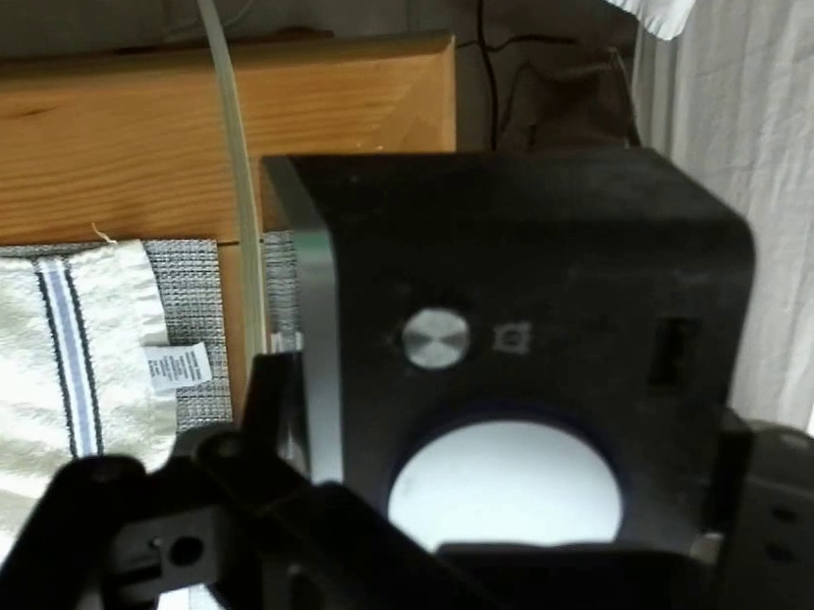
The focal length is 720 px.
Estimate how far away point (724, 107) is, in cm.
48.6
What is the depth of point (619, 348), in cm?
12.3
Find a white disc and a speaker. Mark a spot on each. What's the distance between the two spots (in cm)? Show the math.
White disc: at (510, 484), depth ~ 13.0 cm
Speaker: at (523, 283), depth ~ 12.0 cm
Difference in the image plane ~ 3.6 cm
Depth difference = 13.0 - 12.0 = 1.0 cm
Straight-line distance = sqrt(difference in the image plane**2 + depth difference**2) = sqrt(3.6**2 + 1.0**2) = 3.7 cm
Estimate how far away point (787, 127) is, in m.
0.43
